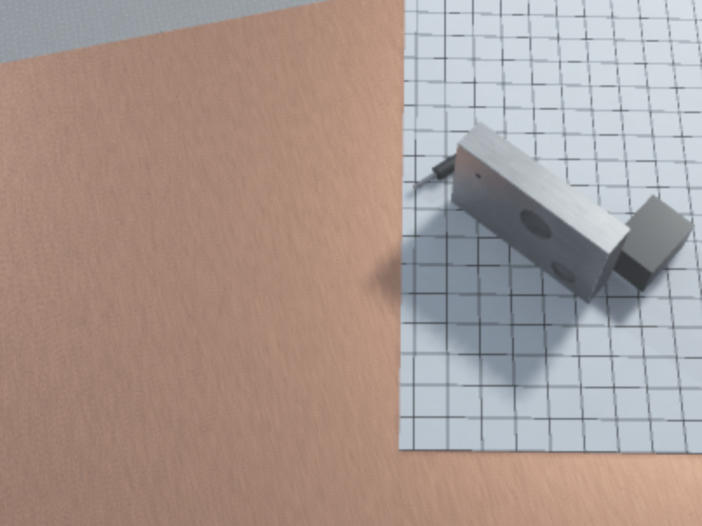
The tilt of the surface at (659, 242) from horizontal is 0 deg.
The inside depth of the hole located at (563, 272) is 0.3 centimeters.
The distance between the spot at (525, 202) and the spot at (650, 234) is 8.5 centimeters.
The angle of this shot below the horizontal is 64 deg.
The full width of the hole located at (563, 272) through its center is 1.8 centimeters.
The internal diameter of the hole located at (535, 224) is 2.3 centimeters.
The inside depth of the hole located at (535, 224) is 0.5 centimeters.
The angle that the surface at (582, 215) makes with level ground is 0 deg.
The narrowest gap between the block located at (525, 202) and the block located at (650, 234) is 0.8 centimeters.
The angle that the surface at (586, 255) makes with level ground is 90 deg.
